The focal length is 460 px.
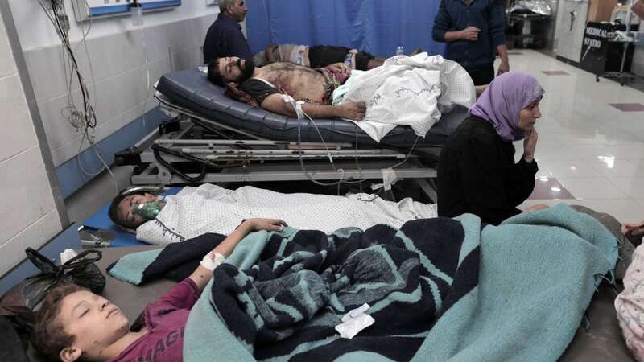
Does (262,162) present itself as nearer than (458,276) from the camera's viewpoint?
No

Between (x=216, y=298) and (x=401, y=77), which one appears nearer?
(x=216, y=298)

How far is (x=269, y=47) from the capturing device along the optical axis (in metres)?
4.53

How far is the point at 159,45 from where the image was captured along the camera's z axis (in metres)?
3.72

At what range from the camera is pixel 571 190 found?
3.23 meters

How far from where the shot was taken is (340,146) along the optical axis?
9.26 ft

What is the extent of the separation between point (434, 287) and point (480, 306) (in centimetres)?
14

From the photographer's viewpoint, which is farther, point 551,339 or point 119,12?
point 119,12

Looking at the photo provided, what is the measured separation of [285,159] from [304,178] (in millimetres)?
179

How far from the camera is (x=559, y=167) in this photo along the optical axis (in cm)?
361

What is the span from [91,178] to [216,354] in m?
2.11

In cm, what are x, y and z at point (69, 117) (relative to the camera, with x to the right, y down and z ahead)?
(-142, -36, 260)

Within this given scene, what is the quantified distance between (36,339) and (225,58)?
2.37 m

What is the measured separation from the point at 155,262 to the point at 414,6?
12.1ft

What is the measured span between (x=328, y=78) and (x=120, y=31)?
1463 mm

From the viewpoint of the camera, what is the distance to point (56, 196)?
1784mm

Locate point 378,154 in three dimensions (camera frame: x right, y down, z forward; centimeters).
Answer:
(35, -16, 282)

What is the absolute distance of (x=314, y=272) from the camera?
4.60ft

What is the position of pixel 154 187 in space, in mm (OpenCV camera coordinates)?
(-962, 39, 2639)

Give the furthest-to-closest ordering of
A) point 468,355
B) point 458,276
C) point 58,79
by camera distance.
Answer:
point 58,79, point 458,276, point 468,355

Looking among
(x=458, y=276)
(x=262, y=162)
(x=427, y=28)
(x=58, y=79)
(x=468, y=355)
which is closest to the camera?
(x=468, y=355)

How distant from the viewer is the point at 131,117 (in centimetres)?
332

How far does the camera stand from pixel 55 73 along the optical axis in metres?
2.48
